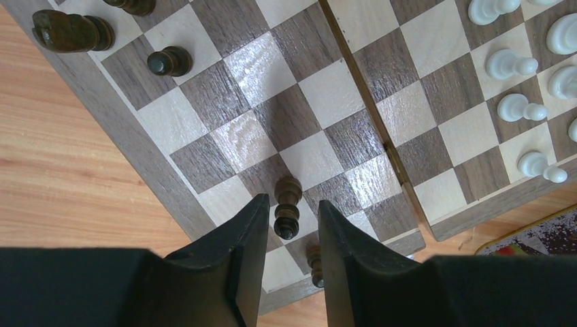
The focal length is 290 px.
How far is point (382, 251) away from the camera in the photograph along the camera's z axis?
0.264 feet

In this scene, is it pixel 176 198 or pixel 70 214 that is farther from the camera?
pixel 70 214

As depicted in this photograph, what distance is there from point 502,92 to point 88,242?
12.17 inches

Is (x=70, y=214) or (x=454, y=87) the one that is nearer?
(x=454, y=87)

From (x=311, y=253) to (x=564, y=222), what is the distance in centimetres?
19.3

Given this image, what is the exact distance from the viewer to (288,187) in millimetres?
180

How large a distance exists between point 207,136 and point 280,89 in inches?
2.03

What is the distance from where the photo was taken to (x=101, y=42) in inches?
5.75

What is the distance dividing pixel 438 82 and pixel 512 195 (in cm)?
9.7

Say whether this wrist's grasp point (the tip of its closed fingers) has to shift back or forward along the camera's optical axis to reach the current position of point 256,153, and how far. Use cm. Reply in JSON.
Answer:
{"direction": "forward", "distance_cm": 3.0}

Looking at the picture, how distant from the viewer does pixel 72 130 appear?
198mm

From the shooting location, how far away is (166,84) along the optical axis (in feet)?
0.536

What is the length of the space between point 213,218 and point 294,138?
3.03 inches

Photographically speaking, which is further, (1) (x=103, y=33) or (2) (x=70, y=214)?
(2) (x=70, y=214)

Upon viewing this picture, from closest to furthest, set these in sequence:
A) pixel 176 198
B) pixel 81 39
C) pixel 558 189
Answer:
pixel 81 39 < pixel 176 198 < pixel 558 189

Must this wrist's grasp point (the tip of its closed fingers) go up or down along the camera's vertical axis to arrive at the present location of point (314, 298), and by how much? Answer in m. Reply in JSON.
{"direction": "down", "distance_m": 0.098}

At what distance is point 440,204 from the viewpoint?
0.194 metres

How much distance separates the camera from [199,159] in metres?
0.181

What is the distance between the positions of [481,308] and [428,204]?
0.177 meters

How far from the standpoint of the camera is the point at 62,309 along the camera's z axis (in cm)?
3.0

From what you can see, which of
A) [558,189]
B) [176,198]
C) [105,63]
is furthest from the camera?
[558,189]

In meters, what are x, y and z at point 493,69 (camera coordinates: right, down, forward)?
(0.109, -0.053, 0.158)

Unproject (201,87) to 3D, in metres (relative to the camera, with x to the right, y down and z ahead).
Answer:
(-0.052, -0.044, 0.164)

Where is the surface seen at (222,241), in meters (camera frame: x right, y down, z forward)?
(-0.021, 0.022, 0.086)

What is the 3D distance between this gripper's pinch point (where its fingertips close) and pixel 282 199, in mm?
24

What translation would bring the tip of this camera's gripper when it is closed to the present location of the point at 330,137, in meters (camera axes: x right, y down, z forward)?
(0.023, -0.035, 0.027)

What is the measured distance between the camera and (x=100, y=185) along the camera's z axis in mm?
214
